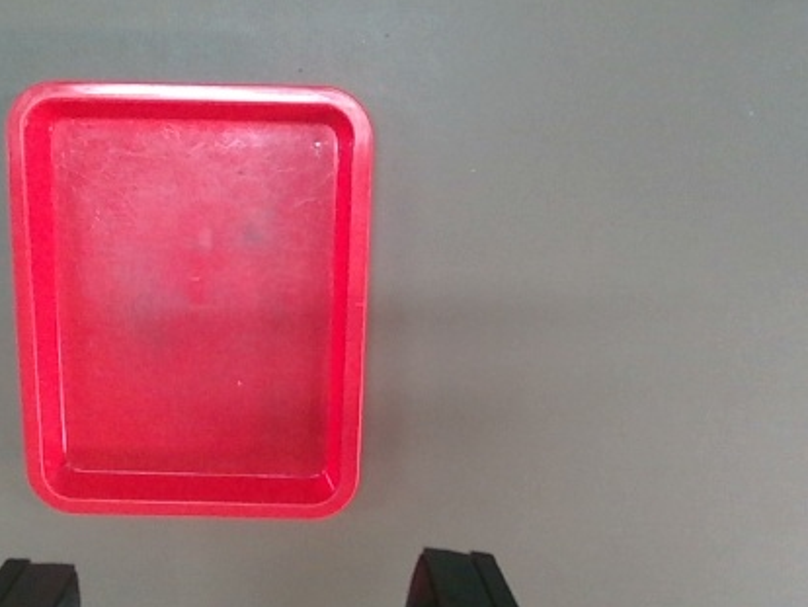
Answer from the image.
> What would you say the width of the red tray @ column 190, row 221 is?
About 263mm, judging by the image.
